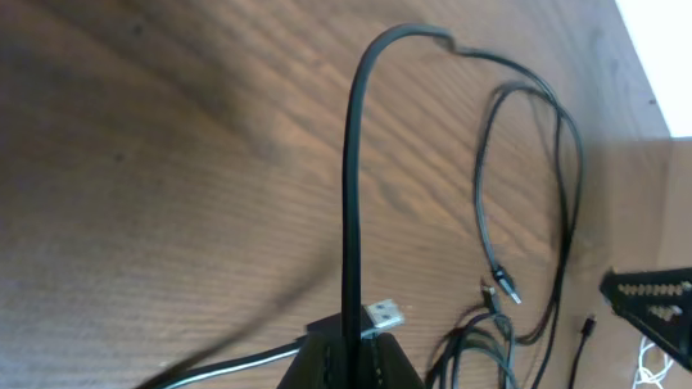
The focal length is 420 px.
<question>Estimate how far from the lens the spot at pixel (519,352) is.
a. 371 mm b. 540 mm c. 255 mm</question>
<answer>a. 371 mm</answer>
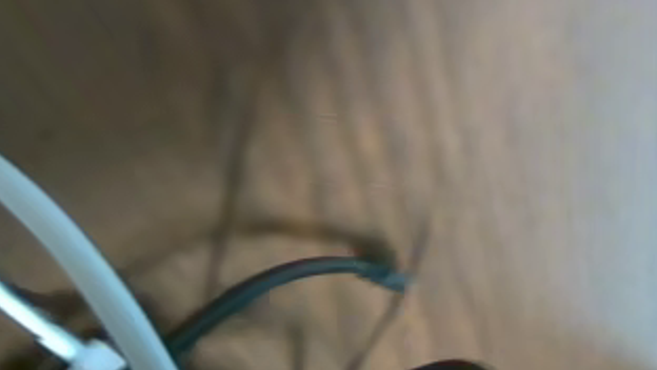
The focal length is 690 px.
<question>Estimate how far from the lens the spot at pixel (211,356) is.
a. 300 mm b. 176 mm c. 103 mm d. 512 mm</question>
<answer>b. 176 mm</answer>
